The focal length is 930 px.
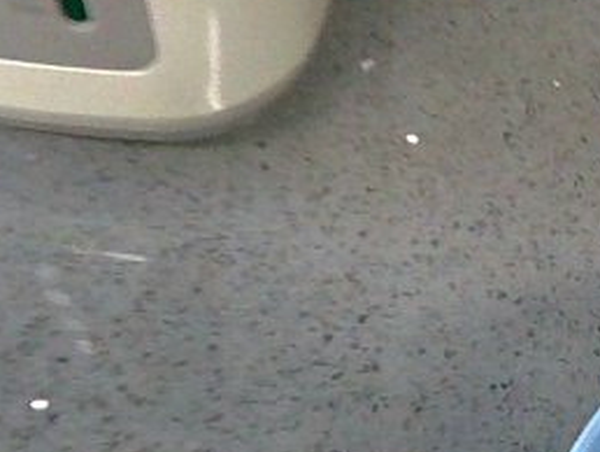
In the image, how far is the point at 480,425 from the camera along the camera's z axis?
23.3 centimetres

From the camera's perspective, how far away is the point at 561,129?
0.292m

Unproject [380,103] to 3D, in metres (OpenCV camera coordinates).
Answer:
(0.026, -0.038, 0.298)

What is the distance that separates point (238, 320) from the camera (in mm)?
252

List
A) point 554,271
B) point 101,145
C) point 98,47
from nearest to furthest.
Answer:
point 98,47
point 554,271
point 101,145

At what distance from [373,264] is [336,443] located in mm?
55

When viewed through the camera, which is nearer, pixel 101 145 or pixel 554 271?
pixel 554 271

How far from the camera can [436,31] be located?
1.042ft

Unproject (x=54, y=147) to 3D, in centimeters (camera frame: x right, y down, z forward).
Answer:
(-7.3, -2.3, 28.8)

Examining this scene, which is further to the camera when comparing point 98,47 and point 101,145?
point 101,145

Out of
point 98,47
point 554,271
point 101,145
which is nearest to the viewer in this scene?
point 98,47

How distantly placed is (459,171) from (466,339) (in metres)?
0.058

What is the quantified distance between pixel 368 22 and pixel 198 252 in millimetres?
107

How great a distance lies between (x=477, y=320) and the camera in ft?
0.824

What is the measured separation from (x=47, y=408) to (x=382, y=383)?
86 mm

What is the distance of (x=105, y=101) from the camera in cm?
25.3

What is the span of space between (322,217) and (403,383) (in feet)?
0.188

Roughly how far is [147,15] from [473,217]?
0.108 meters

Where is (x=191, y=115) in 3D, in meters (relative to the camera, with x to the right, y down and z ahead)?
(-0.029, -0.029, 0.257)

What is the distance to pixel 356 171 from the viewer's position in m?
0.282

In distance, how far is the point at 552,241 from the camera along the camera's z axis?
0.875ft

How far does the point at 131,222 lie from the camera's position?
271 mm
